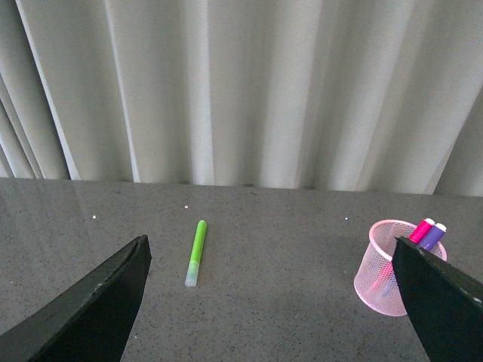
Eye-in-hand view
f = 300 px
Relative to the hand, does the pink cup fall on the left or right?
Right
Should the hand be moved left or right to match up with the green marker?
Left
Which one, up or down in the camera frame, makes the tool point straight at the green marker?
Down
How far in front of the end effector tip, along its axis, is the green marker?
0.275 m
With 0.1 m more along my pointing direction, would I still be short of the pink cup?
Yes
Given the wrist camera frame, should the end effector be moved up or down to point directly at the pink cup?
Down
